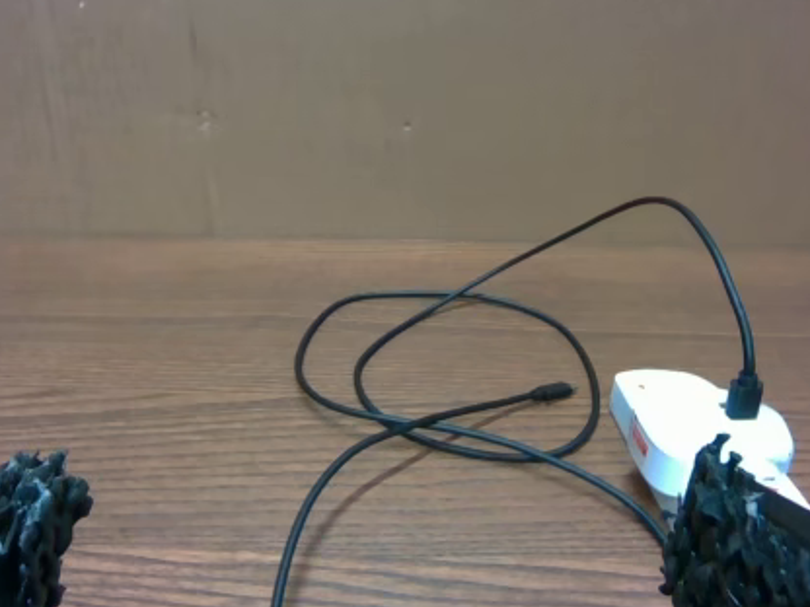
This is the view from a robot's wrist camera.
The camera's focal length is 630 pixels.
the connector at 744,397 lateral offset from jaws (mm): right: 172
the connector at 744,397 camera distance (mm): 297
